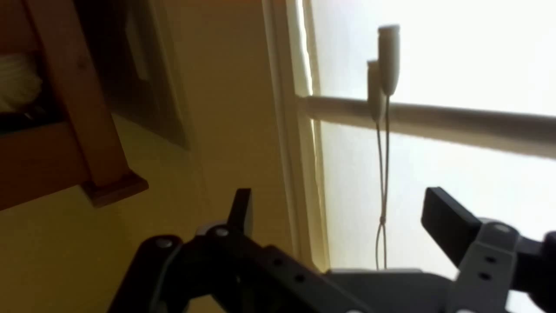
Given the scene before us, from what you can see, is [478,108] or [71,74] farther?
[71,74]

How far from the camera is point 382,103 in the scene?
170 mm

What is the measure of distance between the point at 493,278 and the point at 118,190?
388 mm

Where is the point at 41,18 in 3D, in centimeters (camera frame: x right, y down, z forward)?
(-23.4, -13.7, 31.3)

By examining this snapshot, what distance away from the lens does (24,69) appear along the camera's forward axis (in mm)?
363

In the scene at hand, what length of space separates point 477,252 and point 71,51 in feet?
1.278

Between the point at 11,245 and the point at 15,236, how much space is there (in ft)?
0.117

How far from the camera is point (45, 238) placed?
1.225 meters

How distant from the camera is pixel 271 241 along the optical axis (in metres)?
0.305

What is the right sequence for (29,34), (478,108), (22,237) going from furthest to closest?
(22,237) → (29,34) → (478,108)

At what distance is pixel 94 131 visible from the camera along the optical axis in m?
0.361

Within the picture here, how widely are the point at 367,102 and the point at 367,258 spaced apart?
4.91 inches

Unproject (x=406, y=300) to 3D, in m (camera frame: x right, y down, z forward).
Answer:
(0.034, 0.038, 0.085)

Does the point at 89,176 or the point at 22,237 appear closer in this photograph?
the point at 89,176

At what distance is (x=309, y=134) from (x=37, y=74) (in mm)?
355

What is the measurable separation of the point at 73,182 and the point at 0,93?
13.2 centimetres

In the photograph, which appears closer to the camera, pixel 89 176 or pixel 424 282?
pixel 424 282

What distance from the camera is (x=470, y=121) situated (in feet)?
0.474

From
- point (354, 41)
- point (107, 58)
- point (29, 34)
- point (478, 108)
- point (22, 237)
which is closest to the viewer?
point (478, 108)

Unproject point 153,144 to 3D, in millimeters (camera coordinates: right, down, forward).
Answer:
(-225, -25, 567)

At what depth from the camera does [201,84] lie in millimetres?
301

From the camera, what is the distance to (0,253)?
45.09 inches

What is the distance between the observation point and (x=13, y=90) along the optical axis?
37.8 cm
